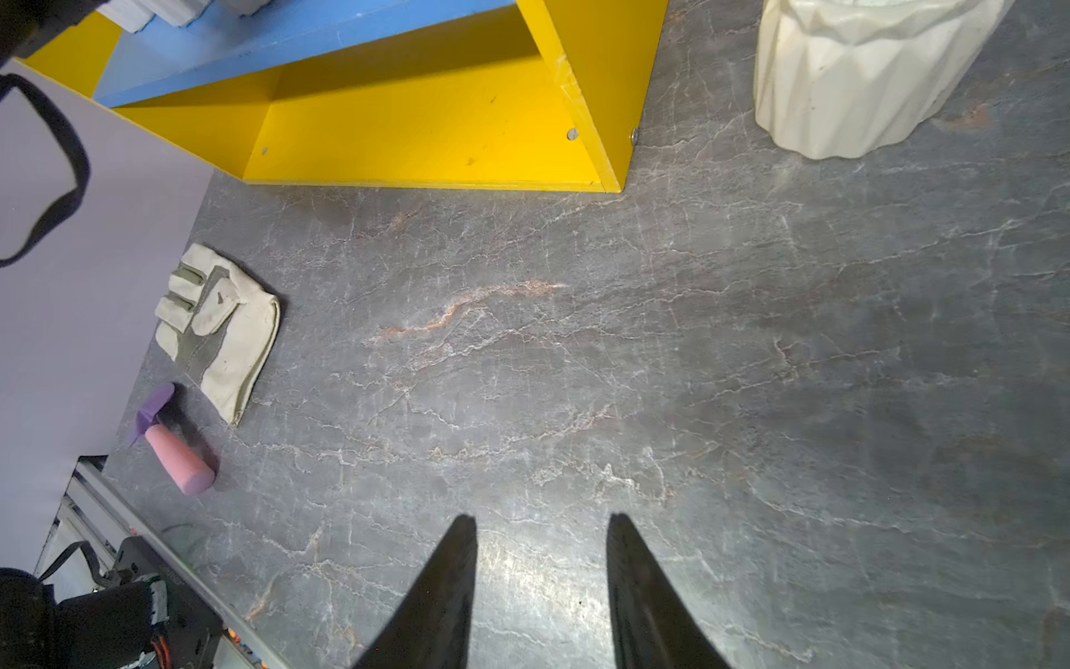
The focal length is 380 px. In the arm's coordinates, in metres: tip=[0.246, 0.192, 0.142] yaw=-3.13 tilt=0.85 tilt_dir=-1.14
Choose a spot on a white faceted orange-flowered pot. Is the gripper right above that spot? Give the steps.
White faceted orange-flowered pot: at (860, 66)
Spot straight below the gripper: (639, 490)
Error right in the picture ≈ 0.114 m
Error up in the picture ≈ 0.165 m
Picture right, in the arm's axes = (cos(yaw), sin(yaw)) = (cos(-3.13), sin(-3.13)) = (-1.000, -0.012)
Picture up, in the arm's axes = (-sin(yaw), cos(yaw)) = (0.012, -1.000)
Move = error right × picture right + error up × picture up = 0.114 × (-1.000, -0.012) + 0.165 × (0.012, -1.000) = (-0.112, -0.166) m
New position = tip + move = (0.246, 0.192) + (-0.112, -0.166) = (0.134, 0.026) m
Length of the move = √((-0.112)² + (-0.166)²) = 0.200 m
Lined up (within 0.02 m)? 0.200 ≥ 0.02, so no
